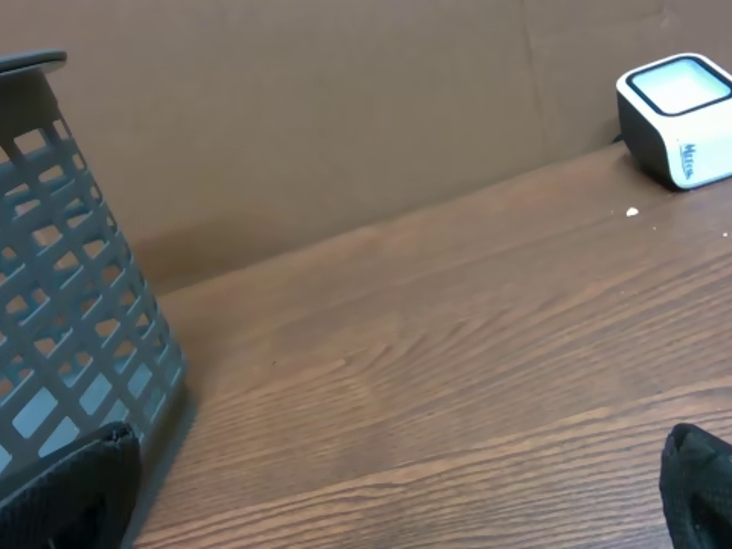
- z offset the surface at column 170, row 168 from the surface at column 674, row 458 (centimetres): 53.9
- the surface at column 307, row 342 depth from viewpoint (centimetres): 45.3
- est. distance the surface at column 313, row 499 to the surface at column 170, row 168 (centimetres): 46.1
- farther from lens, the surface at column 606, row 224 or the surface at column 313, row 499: surface at column 606, row 224
